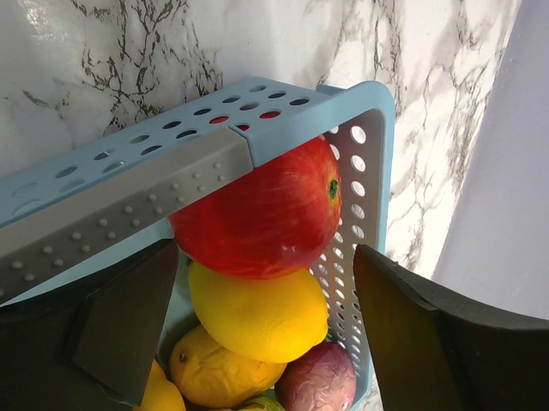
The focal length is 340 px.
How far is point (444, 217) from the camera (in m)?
0.454
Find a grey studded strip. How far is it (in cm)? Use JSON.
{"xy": [129, 197], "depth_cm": 8.4}
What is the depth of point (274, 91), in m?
0.137
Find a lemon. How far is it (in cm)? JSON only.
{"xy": [257, 312], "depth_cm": 17.3}
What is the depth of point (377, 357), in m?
0.114
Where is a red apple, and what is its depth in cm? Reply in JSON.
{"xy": [257, 214], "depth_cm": 12.5}
